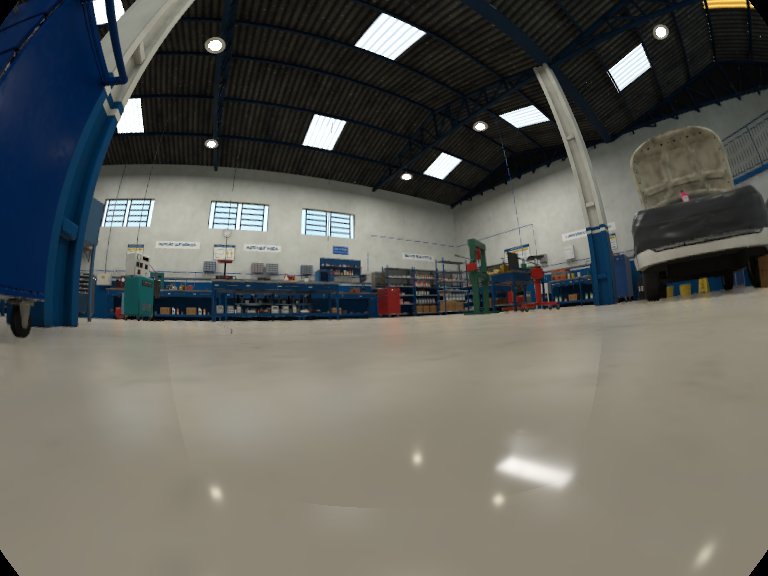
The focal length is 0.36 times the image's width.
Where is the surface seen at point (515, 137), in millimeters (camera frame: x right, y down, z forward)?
(4873, -5577, 8562)

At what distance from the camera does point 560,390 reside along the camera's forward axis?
0.525ft

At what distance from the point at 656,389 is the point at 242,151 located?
1028.5 centimetres

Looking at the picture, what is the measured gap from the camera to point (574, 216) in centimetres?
787.3

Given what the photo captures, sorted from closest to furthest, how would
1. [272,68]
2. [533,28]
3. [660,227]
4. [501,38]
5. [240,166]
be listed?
[660,227] → [533,28] → [501,38] → [272,68] → [240,166]

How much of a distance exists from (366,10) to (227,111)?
5.015m

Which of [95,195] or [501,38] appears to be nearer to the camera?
[501,38]

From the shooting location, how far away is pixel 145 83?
13.532 ft

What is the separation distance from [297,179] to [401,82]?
5157 mm

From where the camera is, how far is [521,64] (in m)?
4.481

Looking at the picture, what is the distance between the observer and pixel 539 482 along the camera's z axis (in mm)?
68

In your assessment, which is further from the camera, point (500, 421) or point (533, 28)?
point (533, 28)

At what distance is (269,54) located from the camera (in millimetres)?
4856

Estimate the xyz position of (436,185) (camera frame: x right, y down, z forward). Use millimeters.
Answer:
(2311, -4512, 11633)

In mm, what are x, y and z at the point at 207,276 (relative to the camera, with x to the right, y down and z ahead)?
(-5587, -364, 7660)

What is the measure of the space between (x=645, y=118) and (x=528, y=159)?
5129 mm

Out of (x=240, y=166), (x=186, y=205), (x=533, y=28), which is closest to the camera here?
(x=533, y=28)

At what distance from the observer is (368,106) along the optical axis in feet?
23.871

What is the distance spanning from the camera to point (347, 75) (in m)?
6.038

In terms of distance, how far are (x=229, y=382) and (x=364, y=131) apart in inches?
377.84

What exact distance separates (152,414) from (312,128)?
30.963 feet

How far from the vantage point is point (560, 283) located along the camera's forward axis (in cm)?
782.0

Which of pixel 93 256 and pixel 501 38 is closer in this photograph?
pixel 93 256
